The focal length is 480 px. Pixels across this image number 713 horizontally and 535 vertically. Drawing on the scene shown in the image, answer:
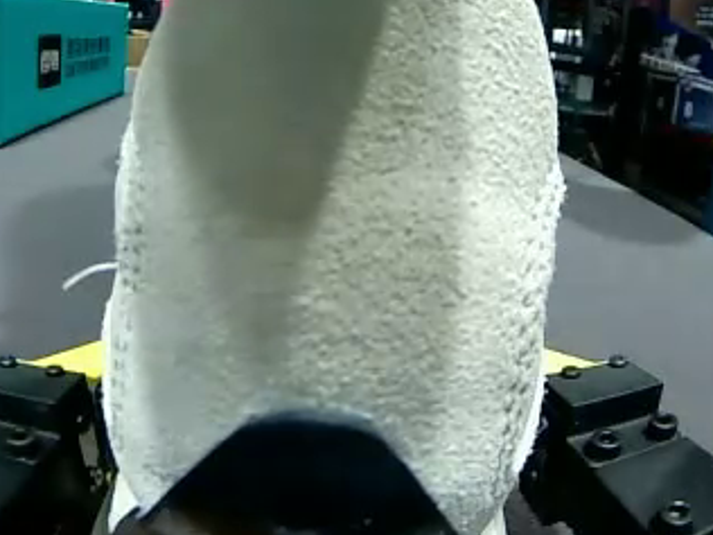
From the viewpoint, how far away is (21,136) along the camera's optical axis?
1.225 feet

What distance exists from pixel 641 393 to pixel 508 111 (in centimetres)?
5.5

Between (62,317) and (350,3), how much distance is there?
16.7 centimetres

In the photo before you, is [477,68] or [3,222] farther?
[3,222]

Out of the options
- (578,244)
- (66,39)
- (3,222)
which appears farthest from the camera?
(66,39)

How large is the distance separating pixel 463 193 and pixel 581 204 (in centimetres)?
36.7

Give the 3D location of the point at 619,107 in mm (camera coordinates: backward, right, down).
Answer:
(-2587, 1694, -931)

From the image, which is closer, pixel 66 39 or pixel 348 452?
pixel 348 452

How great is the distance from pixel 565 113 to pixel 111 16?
2672 millimetres

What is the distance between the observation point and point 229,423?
0.186 ft

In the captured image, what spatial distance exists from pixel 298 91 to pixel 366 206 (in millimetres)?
16

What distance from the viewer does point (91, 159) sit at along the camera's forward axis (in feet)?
1.122

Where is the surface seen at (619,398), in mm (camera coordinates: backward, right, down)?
(-72, 45, 25)

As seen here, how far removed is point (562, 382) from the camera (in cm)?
8.0

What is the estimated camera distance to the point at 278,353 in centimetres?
5.7

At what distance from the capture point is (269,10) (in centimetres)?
5.4

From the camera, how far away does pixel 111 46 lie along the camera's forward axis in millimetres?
554

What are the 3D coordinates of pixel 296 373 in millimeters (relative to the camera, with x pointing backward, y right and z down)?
(-57, -7, 13)

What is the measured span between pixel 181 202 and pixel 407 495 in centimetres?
4.7

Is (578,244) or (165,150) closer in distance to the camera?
(165,150)

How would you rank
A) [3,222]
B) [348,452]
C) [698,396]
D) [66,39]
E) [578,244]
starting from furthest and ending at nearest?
[66,39]
[578,244]
[3,222]
[698,396]
[348,452]

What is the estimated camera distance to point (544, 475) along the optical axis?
0.254ft

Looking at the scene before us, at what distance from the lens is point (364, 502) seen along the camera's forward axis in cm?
5.4
